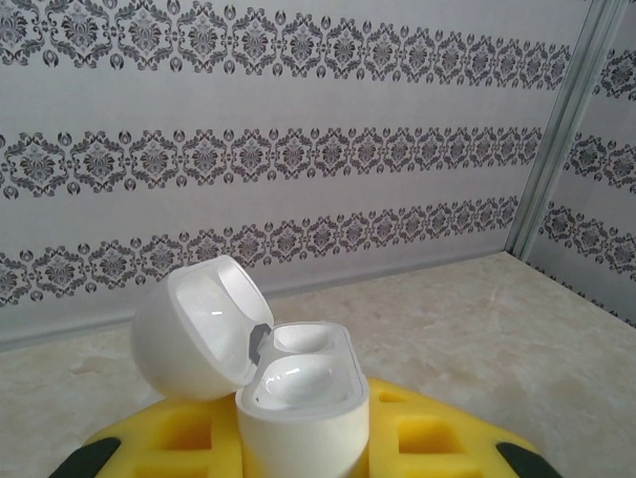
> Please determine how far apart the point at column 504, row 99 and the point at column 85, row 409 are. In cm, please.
73.4cm.
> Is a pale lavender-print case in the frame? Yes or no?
No.
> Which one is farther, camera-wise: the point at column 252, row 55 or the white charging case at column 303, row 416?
The point at column 252, row 55.
